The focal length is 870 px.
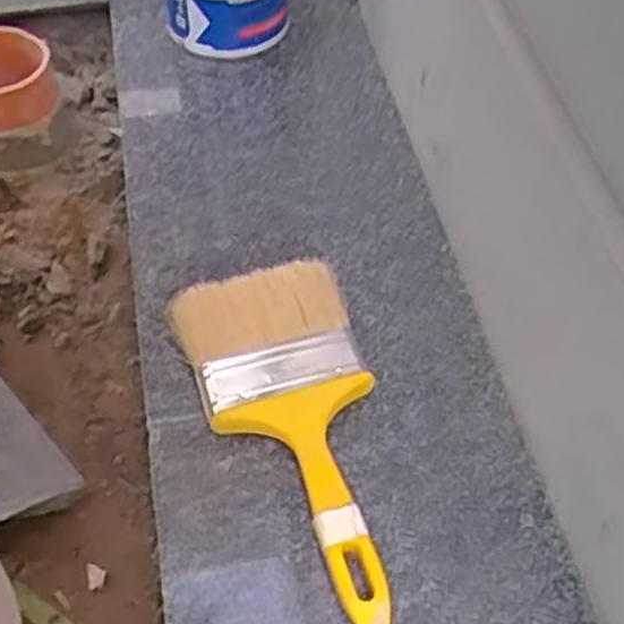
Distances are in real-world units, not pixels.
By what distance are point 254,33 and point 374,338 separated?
11.63 inches

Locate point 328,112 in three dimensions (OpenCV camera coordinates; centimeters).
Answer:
(1.3, -14.8, 65.8)

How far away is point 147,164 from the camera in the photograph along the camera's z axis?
0.63 m

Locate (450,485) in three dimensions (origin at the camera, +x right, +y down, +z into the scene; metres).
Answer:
(0.077, 0.096, 0.482)

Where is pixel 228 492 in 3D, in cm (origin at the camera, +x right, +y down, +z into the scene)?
(-4.6, 9.9, 47.5)

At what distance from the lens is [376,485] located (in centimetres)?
47.9

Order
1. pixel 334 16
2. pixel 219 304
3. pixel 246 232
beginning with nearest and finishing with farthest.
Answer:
pixel 219 304, pixel 246 232, pixel 334 16

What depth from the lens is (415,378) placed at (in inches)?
20.74

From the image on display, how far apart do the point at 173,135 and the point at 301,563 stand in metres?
0.35

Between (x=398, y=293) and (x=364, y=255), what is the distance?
39mm

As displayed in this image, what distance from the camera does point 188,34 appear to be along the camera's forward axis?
705 millimetres

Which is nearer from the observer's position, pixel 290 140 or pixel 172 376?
pixel 172 376

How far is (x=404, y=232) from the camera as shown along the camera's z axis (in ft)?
1.98

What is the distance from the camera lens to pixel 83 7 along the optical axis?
2.593 ft

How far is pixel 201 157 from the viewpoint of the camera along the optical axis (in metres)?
0.65

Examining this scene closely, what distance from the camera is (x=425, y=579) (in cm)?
44.7

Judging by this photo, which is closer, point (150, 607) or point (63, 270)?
point (150, 607)

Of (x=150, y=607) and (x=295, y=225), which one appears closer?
(x=150, y=607)

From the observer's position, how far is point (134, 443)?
613mm

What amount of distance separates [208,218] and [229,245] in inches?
1.15

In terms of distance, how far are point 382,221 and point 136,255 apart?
0.17m

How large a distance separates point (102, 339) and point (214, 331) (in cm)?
17.7

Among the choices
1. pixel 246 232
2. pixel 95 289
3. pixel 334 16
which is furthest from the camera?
pixel 334 16
